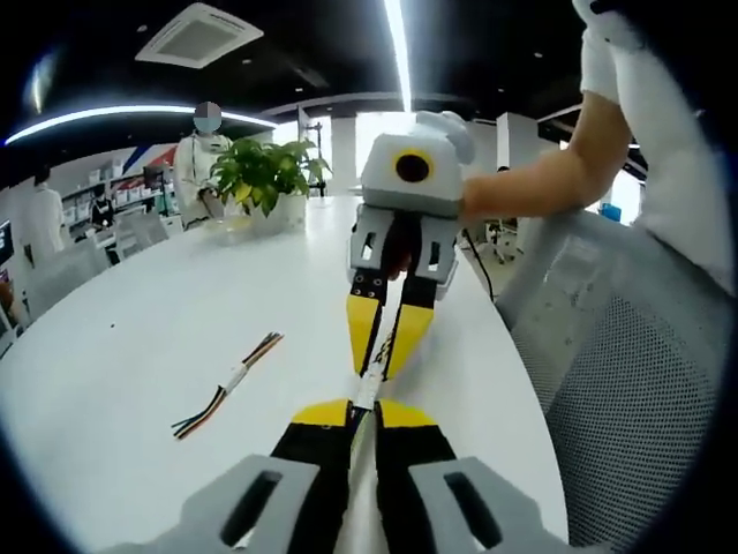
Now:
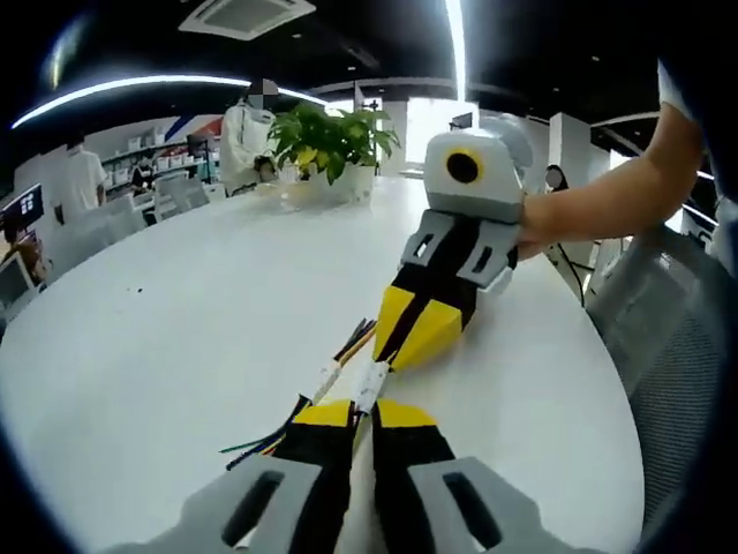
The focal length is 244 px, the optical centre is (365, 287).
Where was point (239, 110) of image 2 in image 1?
[190, 141]
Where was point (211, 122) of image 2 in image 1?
[166, 152]
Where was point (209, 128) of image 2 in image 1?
[164, 158]
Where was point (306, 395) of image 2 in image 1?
[223, 384]
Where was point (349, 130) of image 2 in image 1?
[280, 163]
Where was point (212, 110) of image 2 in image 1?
[167, 138]
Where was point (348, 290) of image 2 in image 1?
[266, 310]
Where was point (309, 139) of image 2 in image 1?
[247, 174]
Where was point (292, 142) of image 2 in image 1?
[233, 178]
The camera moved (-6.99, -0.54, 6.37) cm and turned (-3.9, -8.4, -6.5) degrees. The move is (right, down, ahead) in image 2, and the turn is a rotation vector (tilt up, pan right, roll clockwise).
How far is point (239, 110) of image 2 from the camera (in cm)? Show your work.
Same point in image 1: (190, 141)
Lens distortion: too large to triangulate
Depth by eye: about 101.5 cm
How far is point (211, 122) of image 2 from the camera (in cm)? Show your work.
Same point in image 1: (166, 152)
Lens distortion: too large to triangulate
Depth by eye: about 382.0 cm
